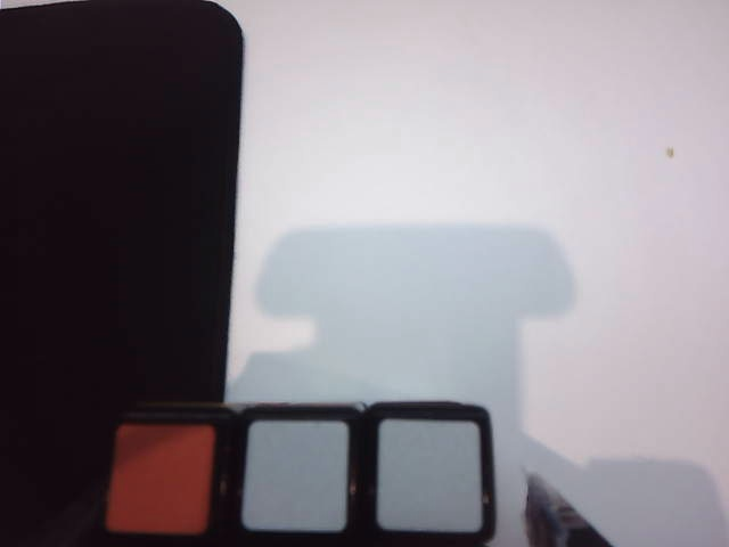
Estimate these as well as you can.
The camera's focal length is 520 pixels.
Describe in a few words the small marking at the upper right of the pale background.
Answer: A tiny yellowish speck
Which is closer: the cube at 302,472, the surface at 22,529?
Answer: The cube at 302,472.
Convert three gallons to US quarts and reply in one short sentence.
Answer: Three US gallons equal 12 US quarts.
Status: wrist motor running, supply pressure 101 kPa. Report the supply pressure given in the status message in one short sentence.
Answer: The supply pressure is 101 kPa.
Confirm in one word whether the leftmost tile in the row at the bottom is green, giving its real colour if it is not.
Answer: Orange
What is the Euclidean distance between the surface at 246,482 and the surface at 399,149? A rough figure will do.
Answer: 4 in.
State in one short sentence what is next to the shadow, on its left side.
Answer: A large dark object with a rounded corner is to the left of the shadow.
distance camera the surface at 682,511
A rough figure will do.
Answer: 5 in.
For this image, determine the depth of the surface at 246,482. A rough figure will do.
Answer: 3 in.
